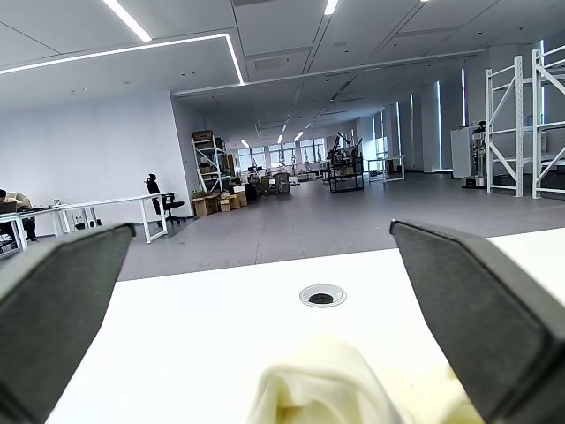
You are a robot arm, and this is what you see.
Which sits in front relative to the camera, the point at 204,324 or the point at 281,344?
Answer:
the point at 281,344
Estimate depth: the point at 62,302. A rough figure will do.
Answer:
0.06 m
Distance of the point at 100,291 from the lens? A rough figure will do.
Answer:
0.08 m
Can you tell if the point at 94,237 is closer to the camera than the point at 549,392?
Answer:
no
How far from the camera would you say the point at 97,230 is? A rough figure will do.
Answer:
0.08 m
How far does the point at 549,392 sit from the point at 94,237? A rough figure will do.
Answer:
0.11 m
